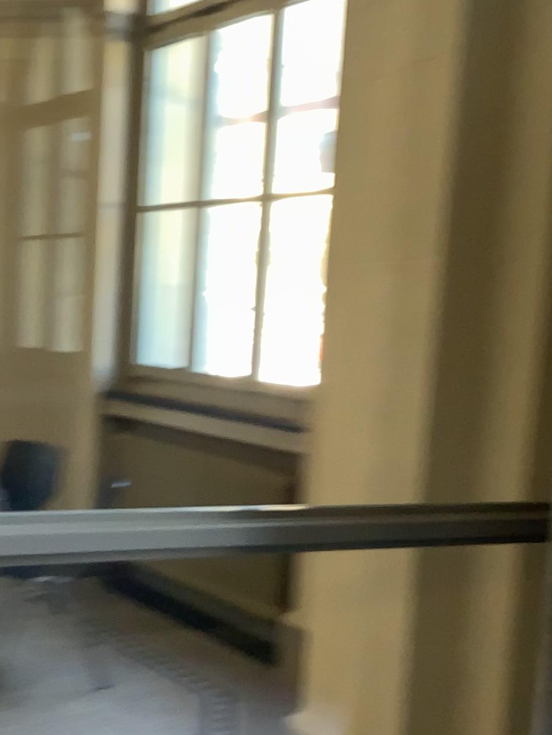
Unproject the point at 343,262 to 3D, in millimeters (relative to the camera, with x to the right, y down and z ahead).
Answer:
(200, -314, 2923)

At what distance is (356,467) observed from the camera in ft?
9.10

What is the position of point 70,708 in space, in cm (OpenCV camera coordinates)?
(-76, 127, 349)

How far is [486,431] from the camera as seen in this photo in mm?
2515

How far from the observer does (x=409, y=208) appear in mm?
2655

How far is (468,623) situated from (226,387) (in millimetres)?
2382

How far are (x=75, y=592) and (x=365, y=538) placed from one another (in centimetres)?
340

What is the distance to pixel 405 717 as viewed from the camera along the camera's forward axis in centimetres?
258

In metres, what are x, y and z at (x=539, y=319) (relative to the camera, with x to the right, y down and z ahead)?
(0.67, -0.12, 2.48)

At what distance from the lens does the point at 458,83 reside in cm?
247

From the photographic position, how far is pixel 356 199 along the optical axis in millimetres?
2878

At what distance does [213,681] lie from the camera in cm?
390

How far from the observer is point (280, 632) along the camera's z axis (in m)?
4.35

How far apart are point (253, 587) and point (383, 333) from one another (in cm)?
240

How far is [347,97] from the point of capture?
291cm
